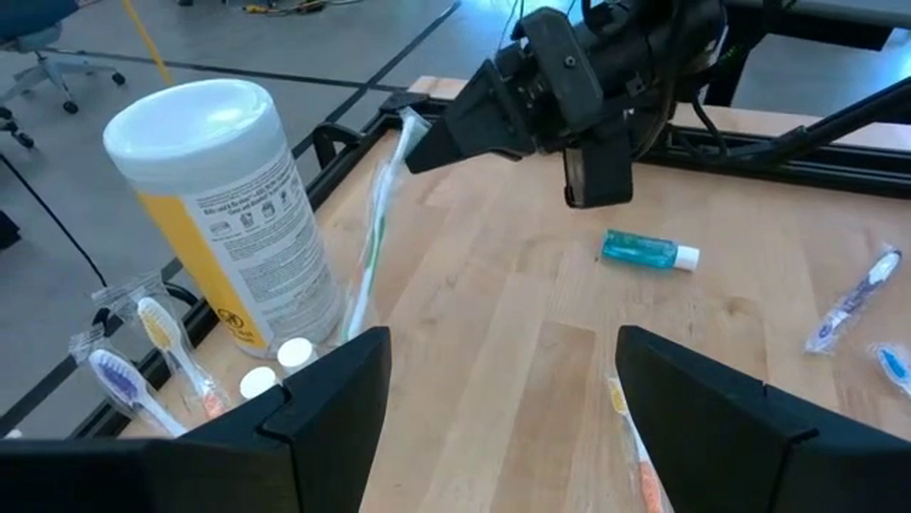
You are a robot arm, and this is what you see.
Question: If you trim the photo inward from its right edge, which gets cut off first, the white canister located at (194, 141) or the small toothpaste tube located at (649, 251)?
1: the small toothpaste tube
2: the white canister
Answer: 1

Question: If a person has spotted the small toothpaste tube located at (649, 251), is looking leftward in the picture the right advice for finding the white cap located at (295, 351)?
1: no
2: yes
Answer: 2

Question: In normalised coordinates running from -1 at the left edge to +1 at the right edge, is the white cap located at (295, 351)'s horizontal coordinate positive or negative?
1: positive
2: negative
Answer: 2

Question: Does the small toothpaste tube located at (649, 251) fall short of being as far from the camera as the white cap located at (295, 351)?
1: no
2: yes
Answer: 1

